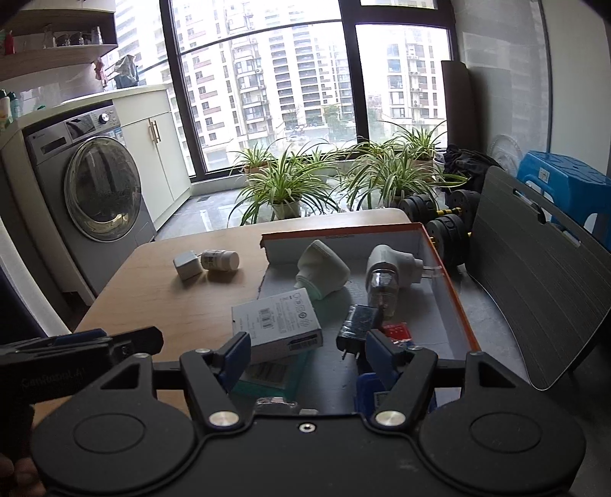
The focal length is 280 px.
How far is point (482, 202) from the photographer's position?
0.778m

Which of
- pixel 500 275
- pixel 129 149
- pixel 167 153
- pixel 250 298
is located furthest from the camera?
pixel 167 153

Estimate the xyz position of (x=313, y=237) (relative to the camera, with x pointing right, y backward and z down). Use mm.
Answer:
(9, -407, -45)

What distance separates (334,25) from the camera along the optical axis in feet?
4.347

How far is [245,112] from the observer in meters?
1.709

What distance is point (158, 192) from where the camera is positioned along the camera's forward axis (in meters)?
1.520

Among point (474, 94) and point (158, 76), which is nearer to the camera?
point (474, 94)

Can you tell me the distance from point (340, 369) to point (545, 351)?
1.970 feet

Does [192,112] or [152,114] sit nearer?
[152,114]

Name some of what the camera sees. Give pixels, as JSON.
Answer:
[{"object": "clear bottle", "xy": [385, 274]}]

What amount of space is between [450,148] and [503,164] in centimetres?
31.1

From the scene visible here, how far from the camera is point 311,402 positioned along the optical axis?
24.3 cm

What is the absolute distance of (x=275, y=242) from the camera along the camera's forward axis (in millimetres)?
417

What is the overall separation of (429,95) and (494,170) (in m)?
1.235

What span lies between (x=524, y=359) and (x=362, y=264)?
0.589m

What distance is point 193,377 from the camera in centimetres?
7.3

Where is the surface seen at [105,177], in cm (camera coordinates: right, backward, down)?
(-91.6, -101.6, -41.4)

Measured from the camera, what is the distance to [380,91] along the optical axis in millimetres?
1563
